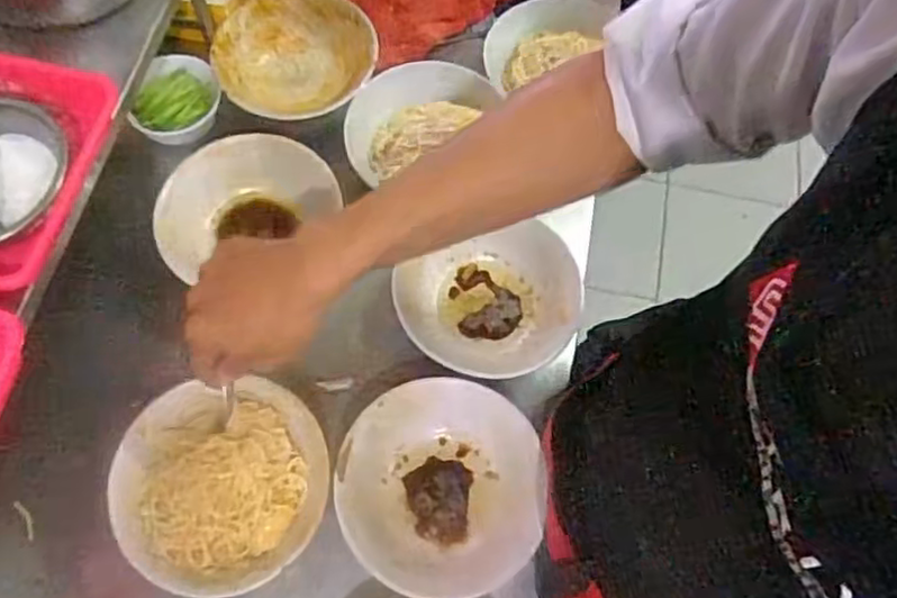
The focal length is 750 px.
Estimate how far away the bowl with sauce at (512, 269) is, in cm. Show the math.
Edges: (404, 333), (581, 274)
Actual size ≈ 15.9 cm
Apparent size = √((581 − 404)² + (333 − 274)²) = 187 px
Distance = focal length × actual size ÷ apparent size = 750 × 15.9 ÷ 187 = 63.8 cm
